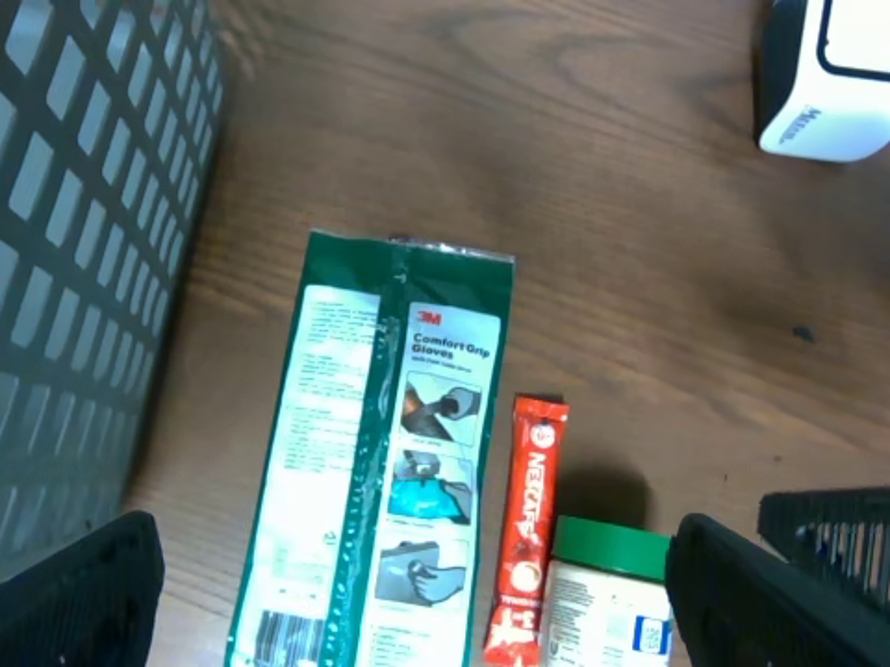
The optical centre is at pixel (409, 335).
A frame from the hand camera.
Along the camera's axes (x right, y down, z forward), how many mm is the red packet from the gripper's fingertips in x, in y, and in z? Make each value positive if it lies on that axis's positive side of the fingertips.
(83, 18, 285)
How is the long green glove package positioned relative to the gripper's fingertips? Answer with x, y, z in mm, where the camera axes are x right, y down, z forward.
(-28, 105, 247)
